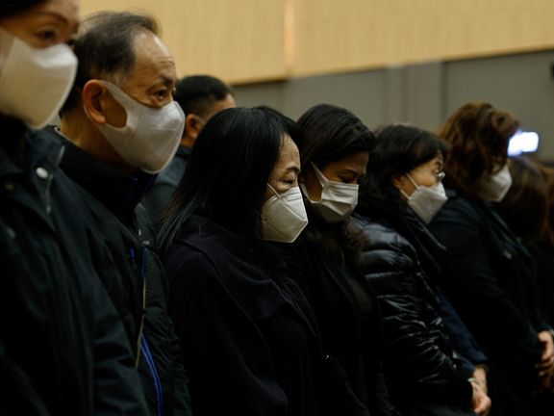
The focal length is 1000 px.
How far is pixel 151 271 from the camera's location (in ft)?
8.02

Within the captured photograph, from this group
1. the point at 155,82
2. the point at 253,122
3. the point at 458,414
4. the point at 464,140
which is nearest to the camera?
the point at 155,82

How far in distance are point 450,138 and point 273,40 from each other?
6.36 metres

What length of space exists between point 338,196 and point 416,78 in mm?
7134

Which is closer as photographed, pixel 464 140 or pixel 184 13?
pixel 464 140

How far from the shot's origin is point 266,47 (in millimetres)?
11127

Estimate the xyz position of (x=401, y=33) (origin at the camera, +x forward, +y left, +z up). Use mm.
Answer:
(10484, -1296, 1818)

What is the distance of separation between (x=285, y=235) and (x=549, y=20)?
24.2 ft

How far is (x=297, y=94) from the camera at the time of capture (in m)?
11.0

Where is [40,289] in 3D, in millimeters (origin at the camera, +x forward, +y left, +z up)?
(1716, 407, -140)

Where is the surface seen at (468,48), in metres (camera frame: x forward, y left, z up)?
(10.10, -1.92, 1.59)

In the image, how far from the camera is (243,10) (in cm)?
1119

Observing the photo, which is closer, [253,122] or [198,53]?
[253,122]

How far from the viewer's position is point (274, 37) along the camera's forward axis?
1111 centimetres

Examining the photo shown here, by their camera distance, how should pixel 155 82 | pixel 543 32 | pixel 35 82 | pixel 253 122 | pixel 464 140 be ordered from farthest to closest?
1. pixel 543 32
2. pixel 464 140
3. pixel 253 122
4. pixel 155 82
5. pixel 35 82

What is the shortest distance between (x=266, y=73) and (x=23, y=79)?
9441 mm

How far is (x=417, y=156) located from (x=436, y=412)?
110cm

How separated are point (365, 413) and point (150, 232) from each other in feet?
3.27

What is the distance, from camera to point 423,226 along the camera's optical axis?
13.5 ft

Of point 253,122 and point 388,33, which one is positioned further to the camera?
point 388,33

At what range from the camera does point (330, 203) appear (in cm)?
345

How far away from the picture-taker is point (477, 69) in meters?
10.0

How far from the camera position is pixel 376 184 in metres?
4.10
